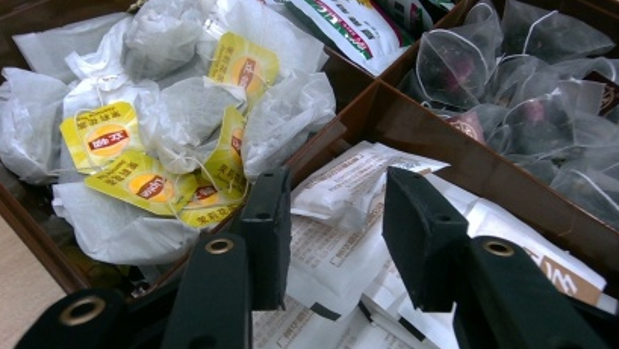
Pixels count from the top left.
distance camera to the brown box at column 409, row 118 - 14 centimeters
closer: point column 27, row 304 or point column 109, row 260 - point column 109, row 260
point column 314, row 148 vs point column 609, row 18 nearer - point column 314, row 148
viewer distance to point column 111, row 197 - 11 centimeters
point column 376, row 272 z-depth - 12 centimeters
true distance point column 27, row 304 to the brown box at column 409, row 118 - 17 centimeters
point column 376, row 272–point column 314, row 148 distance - 5 centimeters
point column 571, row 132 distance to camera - 14 centimeters
